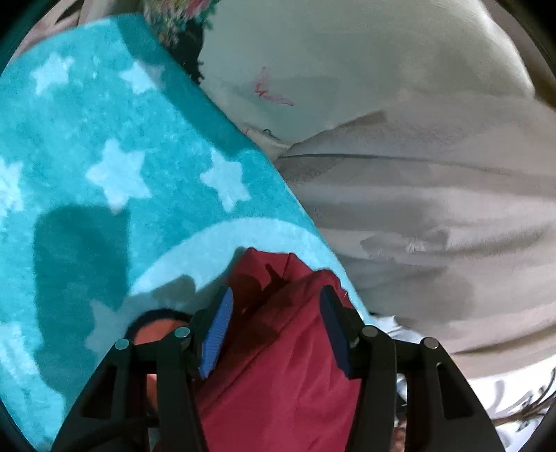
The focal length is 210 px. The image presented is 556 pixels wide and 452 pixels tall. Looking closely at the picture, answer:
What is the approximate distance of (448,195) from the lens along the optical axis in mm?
201

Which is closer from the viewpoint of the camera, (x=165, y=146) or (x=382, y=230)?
(x=165, y=146)

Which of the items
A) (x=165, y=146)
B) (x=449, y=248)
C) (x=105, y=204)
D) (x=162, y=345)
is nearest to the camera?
(x=162, y=345)

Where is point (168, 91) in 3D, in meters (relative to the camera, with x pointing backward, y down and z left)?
(-0.159, -0.143, 0.109)

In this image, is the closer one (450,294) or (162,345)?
(162,345)

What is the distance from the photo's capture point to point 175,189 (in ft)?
0.522

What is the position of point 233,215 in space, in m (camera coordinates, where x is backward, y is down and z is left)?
(-0.198, -0.018, 0.041)

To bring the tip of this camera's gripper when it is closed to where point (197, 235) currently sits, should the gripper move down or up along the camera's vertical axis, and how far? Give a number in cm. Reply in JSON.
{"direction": "up", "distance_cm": 3.4}

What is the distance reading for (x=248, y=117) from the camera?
0.194m

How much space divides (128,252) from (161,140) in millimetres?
99

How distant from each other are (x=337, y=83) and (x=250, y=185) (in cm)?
13.5

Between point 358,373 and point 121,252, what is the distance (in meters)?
0.155

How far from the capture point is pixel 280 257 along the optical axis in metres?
0.219

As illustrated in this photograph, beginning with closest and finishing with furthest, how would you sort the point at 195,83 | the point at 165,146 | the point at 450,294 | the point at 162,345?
the point at 162,345
the point at 165,146
the point at 195,83
the point at 450,294

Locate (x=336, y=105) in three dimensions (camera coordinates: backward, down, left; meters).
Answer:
(-0.142, -0.102, -0.046)

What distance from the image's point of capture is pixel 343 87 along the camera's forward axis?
4.68 inches

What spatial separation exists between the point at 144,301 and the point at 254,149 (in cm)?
19.4

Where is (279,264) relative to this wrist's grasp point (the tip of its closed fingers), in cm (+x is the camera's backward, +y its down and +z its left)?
(-8.4, -0.4, -0.3)

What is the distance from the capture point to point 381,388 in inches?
1.78

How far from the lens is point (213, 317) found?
0.286ft

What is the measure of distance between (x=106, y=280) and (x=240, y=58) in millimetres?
188

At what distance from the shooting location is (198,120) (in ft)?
0.597

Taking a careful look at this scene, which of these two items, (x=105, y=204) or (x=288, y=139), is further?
(x=288, y=139)

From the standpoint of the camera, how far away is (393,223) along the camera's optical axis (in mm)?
274

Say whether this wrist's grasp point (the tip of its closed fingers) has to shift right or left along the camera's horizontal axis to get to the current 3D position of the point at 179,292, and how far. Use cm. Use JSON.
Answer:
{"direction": "left", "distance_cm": 7.5}

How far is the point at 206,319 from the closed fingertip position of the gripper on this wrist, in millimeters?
55

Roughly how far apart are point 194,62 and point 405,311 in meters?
0.548
